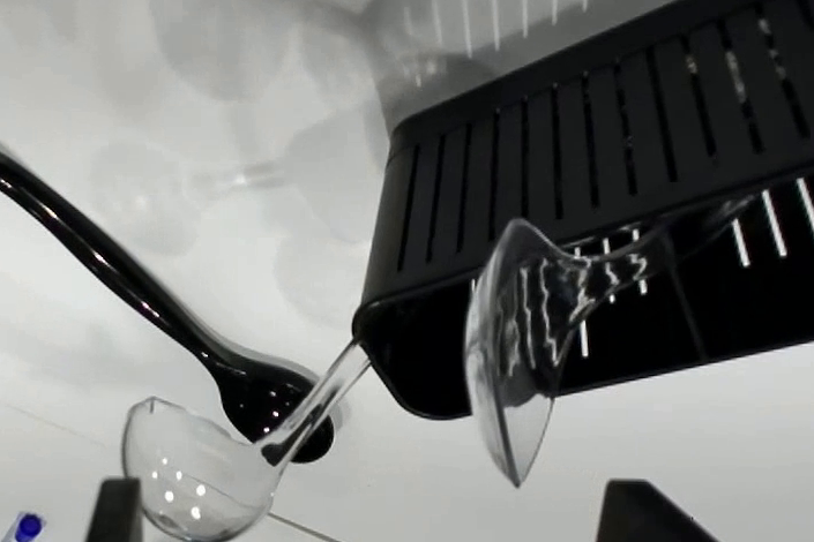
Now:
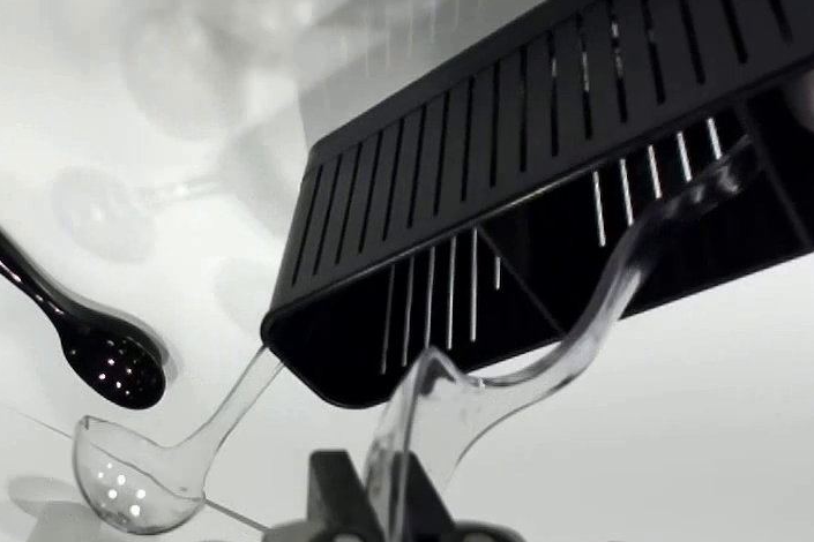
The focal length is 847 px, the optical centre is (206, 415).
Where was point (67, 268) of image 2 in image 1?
[233, 321]
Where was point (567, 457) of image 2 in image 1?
[799, 489]
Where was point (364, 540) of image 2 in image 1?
on the gripper
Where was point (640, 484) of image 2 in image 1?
out of view
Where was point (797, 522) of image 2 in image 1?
out of view
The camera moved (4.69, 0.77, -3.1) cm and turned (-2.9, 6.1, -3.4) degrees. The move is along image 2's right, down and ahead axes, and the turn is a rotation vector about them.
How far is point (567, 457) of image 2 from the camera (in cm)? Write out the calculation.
Same point in image 1: (799, 489)
Lens distortion: small
Corrected for the turn = (799, 489) rotated by (2.9, -6.1, 3.4) degrees = (668, 473)
Shift in x = 668 - 567 = 101 px
Pixels from centre = 668 - 206 = 462 px
Depth = (focal length * move right - pixels from centre * move ahead) / shift = (847 * 4.69 - 462 * (-3.1)) / 101 = (3972.43 - (-1432.2)) / 101 = 5404.63 / 101 = 53.5 cm
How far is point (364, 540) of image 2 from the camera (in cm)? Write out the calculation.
Same point in image 1: it moves with the camera, so can't triangulate
Estimated depth ≈ 12.8 cm
